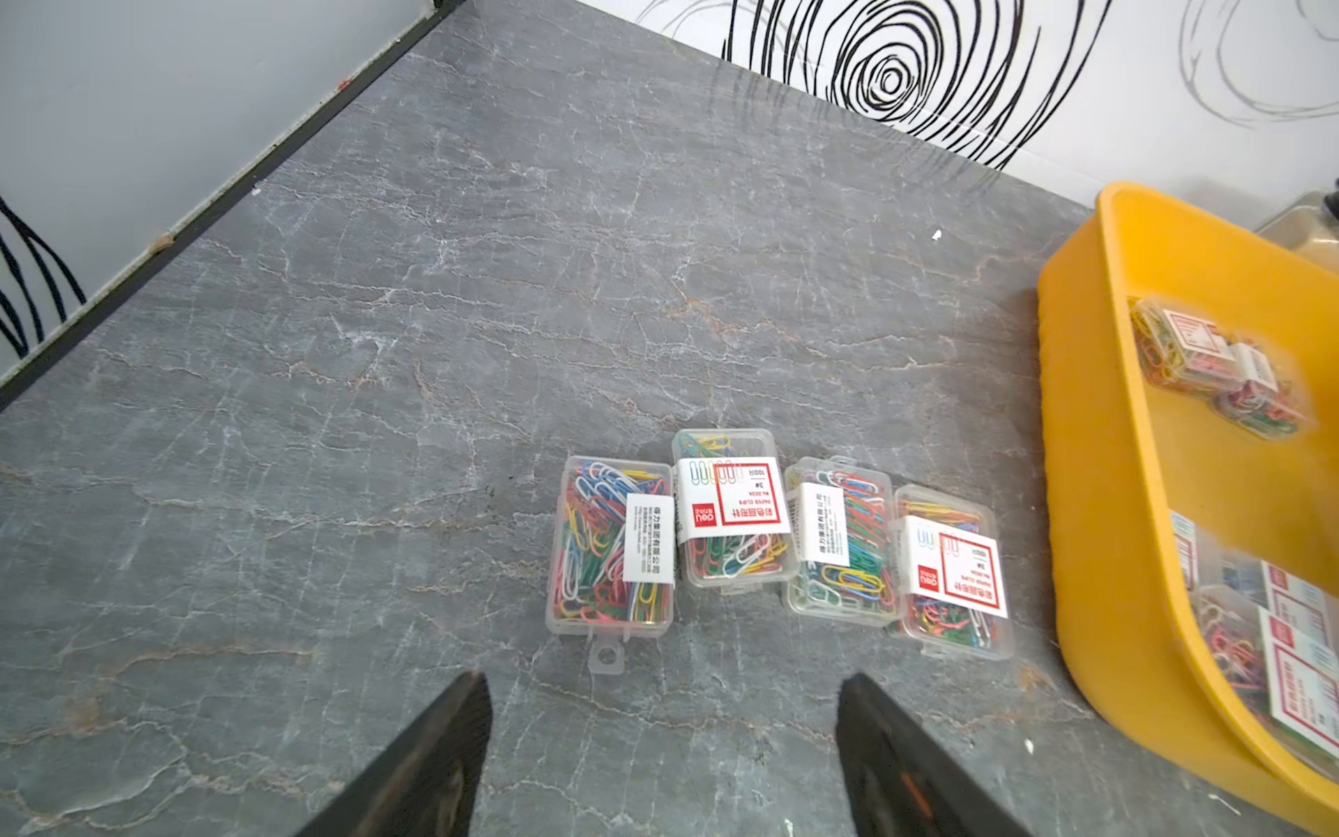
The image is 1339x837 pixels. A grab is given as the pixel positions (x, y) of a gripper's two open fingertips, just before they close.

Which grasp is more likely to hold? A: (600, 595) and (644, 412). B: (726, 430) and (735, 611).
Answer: B

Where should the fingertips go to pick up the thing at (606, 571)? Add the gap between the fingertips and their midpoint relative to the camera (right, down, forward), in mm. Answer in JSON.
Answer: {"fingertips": [[755, 615], [786, 455]], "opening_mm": 81, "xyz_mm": [53, 49, 232]}

